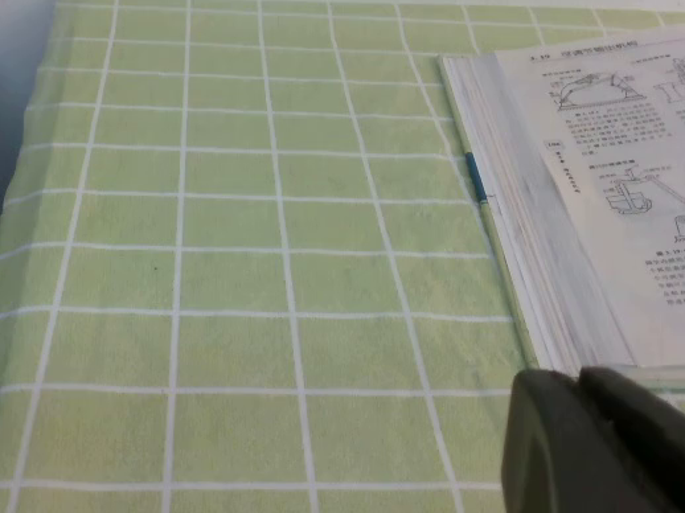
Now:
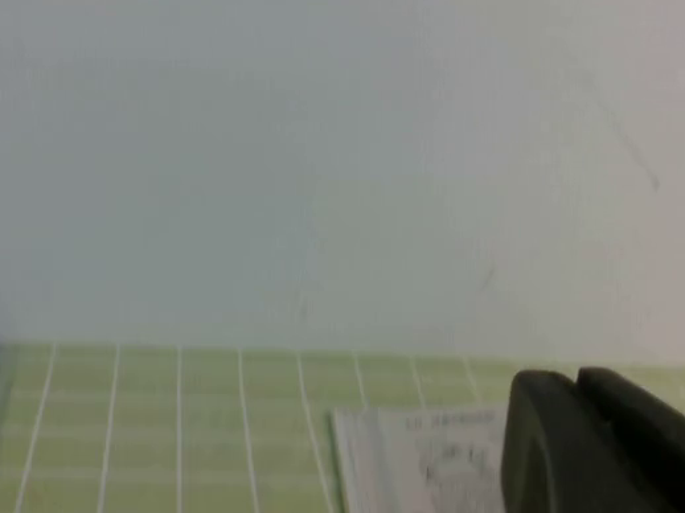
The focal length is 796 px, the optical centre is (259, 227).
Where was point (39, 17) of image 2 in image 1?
out of view
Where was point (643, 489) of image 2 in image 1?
on the gripper
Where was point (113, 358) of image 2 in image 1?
[183, 10]
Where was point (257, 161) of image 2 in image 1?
out of view
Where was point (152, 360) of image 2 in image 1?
[228, 12]
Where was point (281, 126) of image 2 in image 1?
out of view
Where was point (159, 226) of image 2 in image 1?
out of view
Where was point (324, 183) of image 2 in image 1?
out of view
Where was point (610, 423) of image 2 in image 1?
on the gripper
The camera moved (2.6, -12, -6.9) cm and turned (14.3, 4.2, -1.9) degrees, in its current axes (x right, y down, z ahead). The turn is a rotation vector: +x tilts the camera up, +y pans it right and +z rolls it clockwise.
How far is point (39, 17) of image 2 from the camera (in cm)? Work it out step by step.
Same point in image 1: out of view, so can't triangulate
Depth ≈ 51.2 cm
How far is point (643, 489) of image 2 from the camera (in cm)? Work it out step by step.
Same point in image 1: it moves with the camera, so can't triangulate
Depth ≈ 7.9 cm
